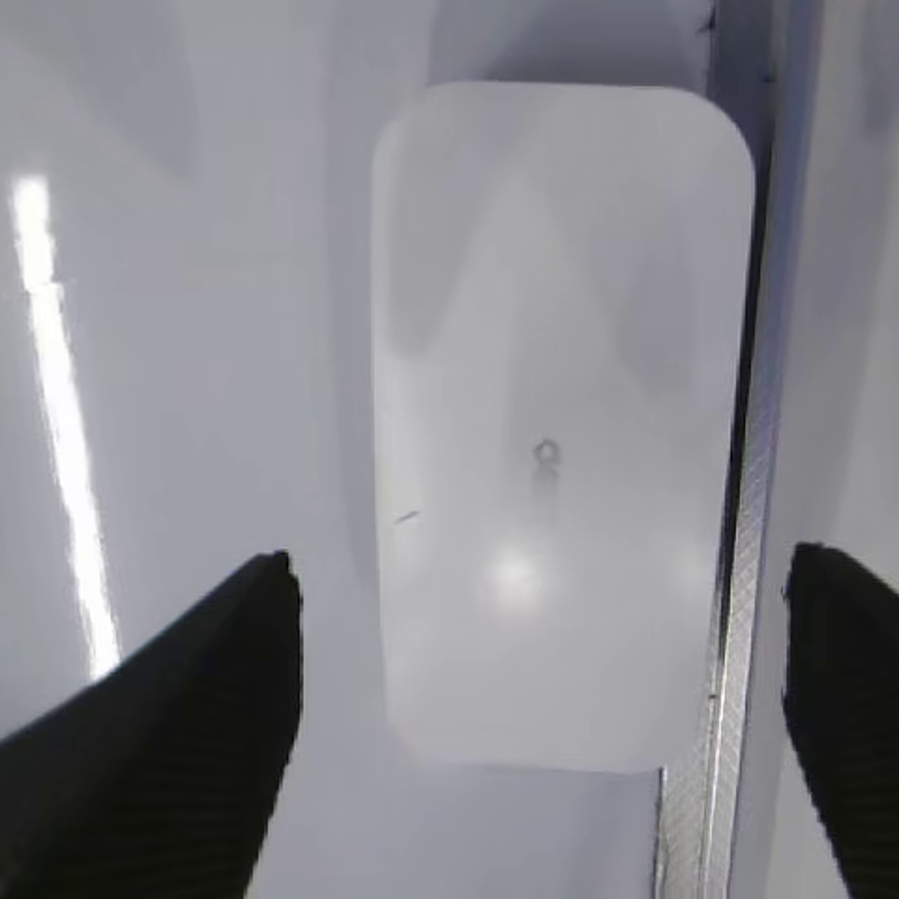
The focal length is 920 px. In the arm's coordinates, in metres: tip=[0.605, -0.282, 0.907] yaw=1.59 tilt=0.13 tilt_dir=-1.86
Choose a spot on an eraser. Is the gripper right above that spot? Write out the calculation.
Eraser: pixel (555, 420)
Where the gripper would land: (565, 456)
Offset right in the picture ≈ -0.002 m
Offset up in the picture ≈ 0.007 m
Picture right, in the arm's axes = (cos(yaw), sin(yaw)) = (cos(1.59), sin(1.59)) = (-0.019, 1.000)
Picture up, in the arm's axes = (-sin(yaw), cos(yaw)) = (-1.000, -0.019)
Move = offset right · picture right + offset up · picture up = -0.002 · (-0.019, 1.000) + 0.007 · (-1.000, -0.019) = (-0.007, -0.002) m
Target = tip + move = (0.605, -0.282) + (-0.007, -0.002) = (0.598, -0.284) m
Distance to move = √((-0.007)² + (-0.002)²) = 0.007 m
Lined up (within 0.02 m)? 0.007 < 0.02, so yes
